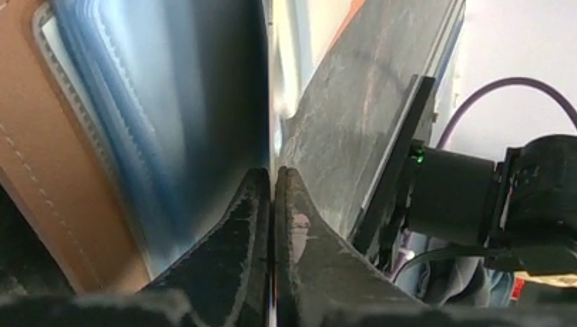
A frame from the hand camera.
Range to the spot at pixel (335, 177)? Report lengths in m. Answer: The range from the camera to the spot at pixel (335, 177) is 0.301 m.
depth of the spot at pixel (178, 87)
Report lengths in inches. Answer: In camera coordinates, the spot at pixel (178, 87) has a depth of 4.6 in.
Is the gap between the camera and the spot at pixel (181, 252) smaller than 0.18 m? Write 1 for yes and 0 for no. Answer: 1
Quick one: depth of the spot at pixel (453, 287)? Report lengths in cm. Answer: The depth of the spot at pixel (453, 287) is 57.8 cm.
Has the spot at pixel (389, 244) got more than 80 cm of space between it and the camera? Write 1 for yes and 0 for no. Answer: 0
